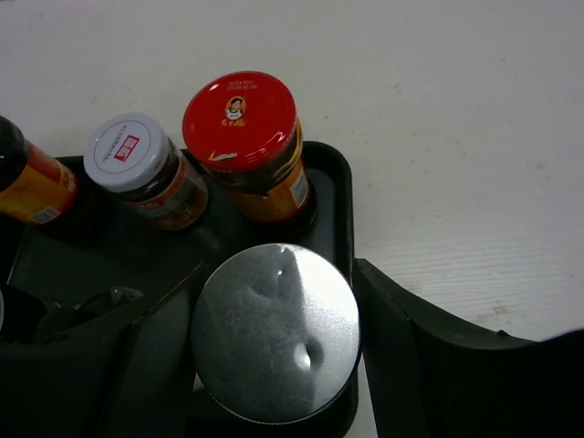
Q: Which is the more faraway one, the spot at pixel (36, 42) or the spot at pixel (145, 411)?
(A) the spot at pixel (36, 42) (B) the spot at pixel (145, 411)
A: A
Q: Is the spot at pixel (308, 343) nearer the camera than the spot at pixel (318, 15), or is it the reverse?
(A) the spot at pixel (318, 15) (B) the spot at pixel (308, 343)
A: B
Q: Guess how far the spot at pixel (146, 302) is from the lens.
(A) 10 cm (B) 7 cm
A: A
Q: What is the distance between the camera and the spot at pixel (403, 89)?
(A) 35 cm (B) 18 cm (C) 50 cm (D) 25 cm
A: A
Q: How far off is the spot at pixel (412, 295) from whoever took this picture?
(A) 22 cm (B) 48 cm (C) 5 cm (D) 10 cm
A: D
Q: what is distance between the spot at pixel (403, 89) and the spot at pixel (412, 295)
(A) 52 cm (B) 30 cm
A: B
